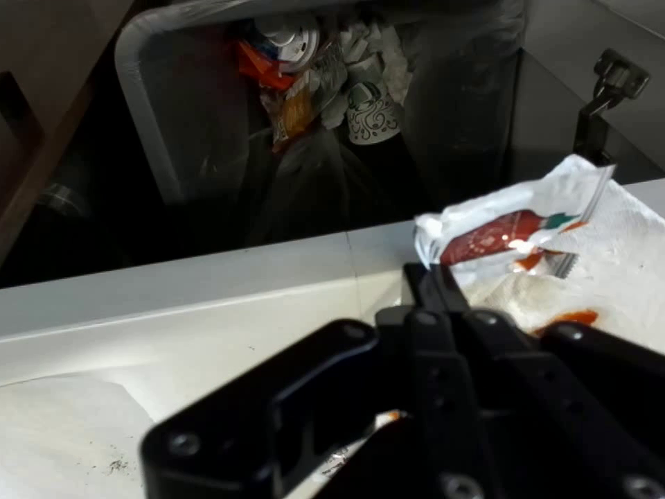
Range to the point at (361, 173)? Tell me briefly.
The scene depth at the point at (361, 173) is 0.738 meters.

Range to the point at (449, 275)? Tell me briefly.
The scene depth at the point at (449, 275) is 0.158 meters.

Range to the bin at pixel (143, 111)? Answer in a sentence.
The scene depth at the bin at pixel (143, 111) is 0.502 meters.

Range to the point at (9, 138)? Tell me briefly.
The scene depth at the point at (9, 138) is 0.431 meters.

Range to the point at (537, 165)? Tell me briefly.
The scene depth at the point at (537, 165) is 0.533 meters.

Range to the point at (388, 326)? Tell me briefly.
The scene depth at the point at (388, 326) is 0.136 meters.

